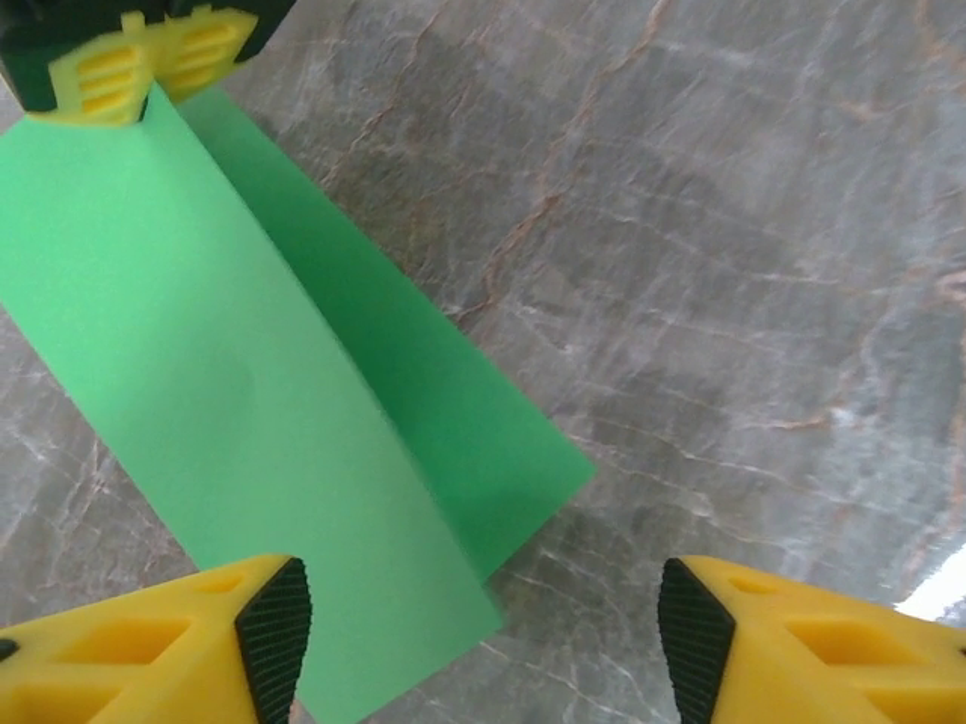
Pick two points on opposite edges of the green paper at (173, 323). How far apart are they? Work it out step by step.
Actual span ~ 18.0 cm
Edges: (27, 121), (428, 673)
Span in pixels = sqrt((428 - 27)**2 + (673 - 121)**2) = 682 px
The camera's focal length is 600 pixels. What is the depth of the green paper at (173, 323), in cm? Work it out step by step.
Distance = focal length * actual span / span in pixels = 600 * 18.0 / 682 = 15.8 cm
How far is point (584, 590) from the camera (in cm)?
13.6
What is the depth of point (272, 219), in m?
0.17
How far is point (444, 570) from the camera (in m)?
0.13
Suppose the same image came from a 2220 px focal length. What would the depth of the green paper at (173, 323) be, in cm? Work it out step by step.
Distance = focal length * actual span / span in pixels = 2220 * 18.0 / 682 = 58.6 cm
